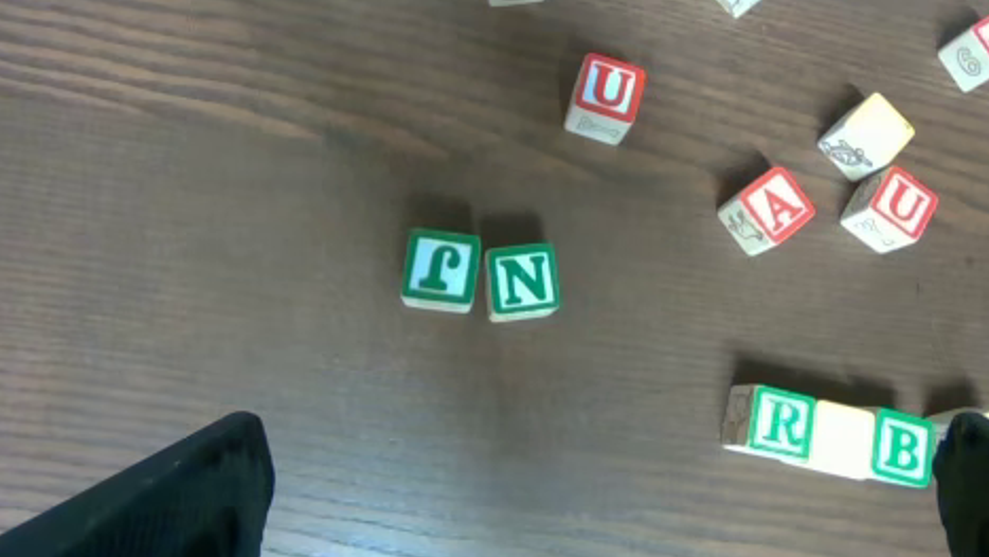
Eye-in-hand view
From the lens, the red-lettered cube near (608, 90) is about 329 millimetres away.
The red-lettered cube near (608, 90) is roughly 31 millimetres across.
